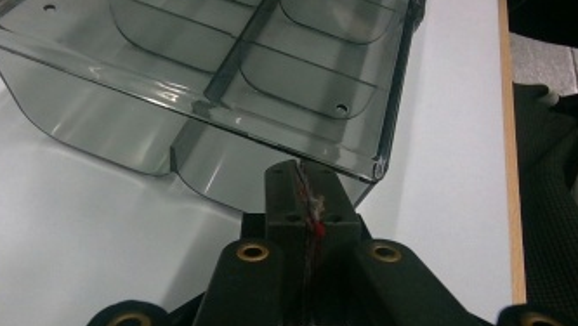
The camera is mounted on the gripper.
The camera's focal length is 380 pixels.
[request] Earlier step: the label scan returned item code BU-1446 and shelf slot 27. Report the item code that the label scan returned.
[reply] The item code was BU-1446.
[request] Tell me: the spot at pixel (x=387, y=30) or the spot at pixel (x=132, y=274), which is nearer the camera?
[reply] The spot at pixel (x=132, y=274).
[request] camera to the spot at pixel (x=478, y=184) distance pls
[reply] 17.3 cm.
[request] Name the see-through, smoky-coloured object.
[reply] A plastic compartment tray
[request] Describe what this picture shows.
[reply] A dark robotic gripper with closed jaws points at a clear, smoky plastic container with compartments on a white table.
[request] distance from camera to the spot at pixel (x=6, y=293)?
[reply] 10.7 cm.
[request] Would the box located at (x=216, y=68) be farther from the viewpoint than the spot at pixel (x=549, y=188)?
[reply] No.
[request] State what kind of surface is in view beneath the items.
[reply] It is a white tabletop with a wood-coloured edge.
